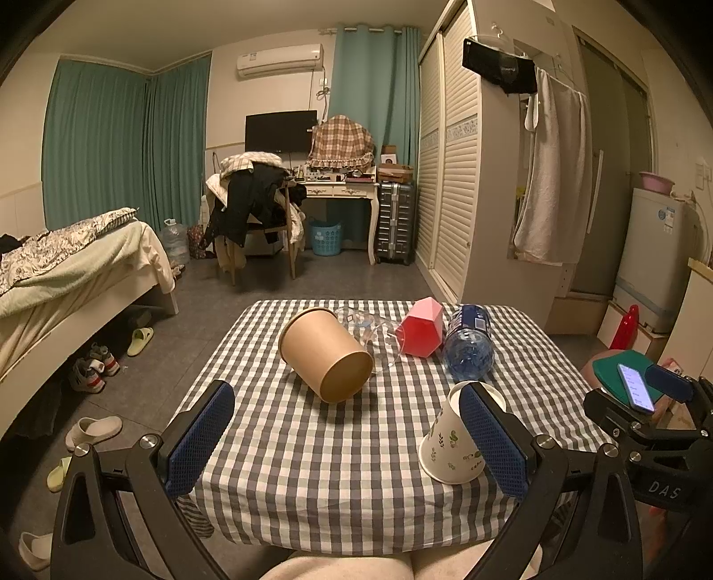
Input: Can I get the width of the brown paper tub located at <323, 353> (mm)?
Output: 75 millimetres
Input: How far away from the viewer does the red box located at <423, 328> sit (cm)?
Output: 37.2 centimetres
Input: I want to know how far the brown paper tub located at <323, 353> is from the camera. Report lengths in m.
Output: 0.285 metres
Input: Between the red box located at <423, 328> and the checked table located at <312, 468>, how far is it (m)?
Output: 0.236 metres
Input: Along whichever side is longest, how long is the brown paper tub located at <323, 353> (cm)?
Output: 11.6 centimetres
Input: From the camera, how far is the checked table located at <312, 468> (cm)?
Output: 22.6 centimetres
